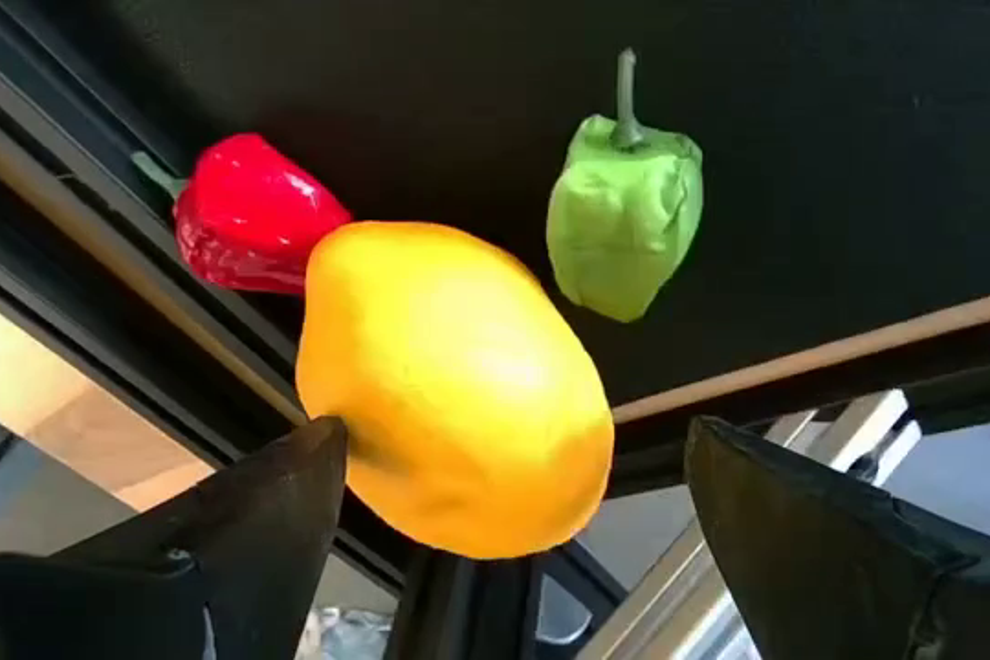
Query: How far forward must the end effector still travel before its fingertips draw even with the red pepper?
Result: Still 30 millimeters.
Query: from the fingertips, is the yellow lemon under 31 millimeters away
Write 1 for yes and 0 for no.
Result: 1
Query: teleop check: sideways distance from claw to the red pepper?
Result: 52 millimeters left, approximately.
